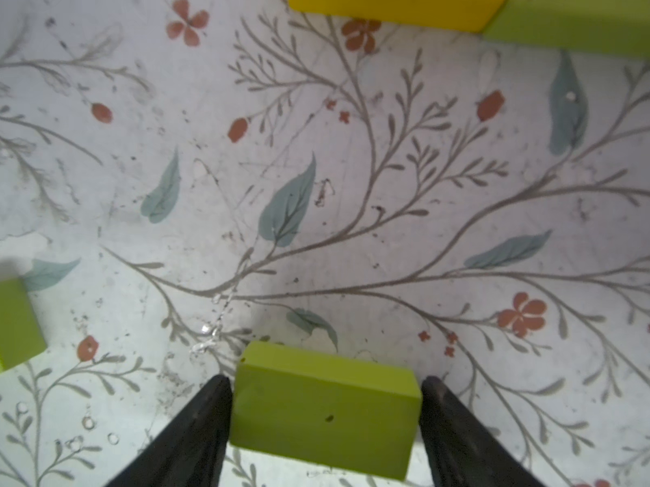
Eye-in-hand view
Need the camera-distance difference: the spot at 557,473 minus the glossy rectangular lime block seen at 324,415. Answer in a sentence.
From the camera, the spot at 557,473 is more distant than the glossy rectangular lime block seen at 324,415 by 0.021 metres.
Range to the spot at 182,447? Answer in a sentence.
From where the picture was taken, the spot at 182,447 is about 0.070 metres away.
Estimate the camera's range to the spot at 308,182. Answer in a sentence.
The spot at 308,182 has a depth from the camera of 0.095 metres.
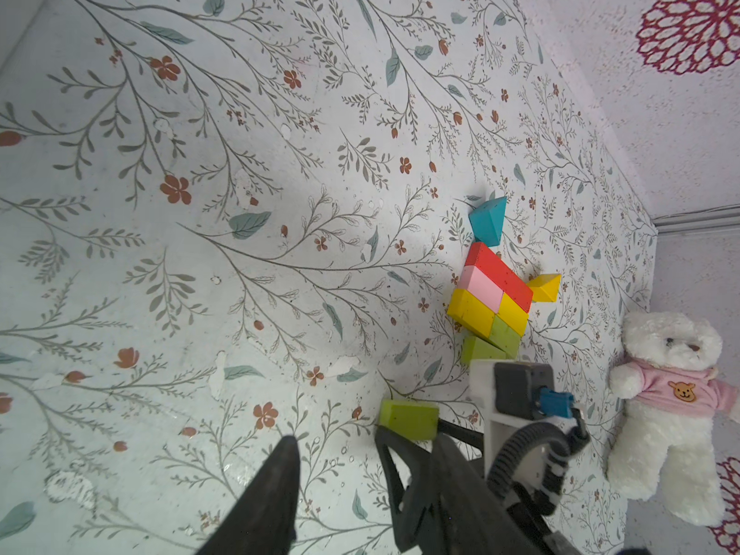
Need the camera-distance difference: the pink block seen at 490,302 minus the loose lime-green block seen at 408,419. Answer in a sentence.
From the camera, the pink block seen at 490,302 is more distant than the loose lime-green block seen at 408,419 by 0.077 metres.
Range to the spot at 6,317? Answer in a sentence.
From where the picture was taken, the spot at 6,317 is about 0.163 metres away.
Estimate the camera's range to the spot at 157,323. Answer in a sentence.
The spot at 157,323 has a depth from the camera of 0.198 metres.
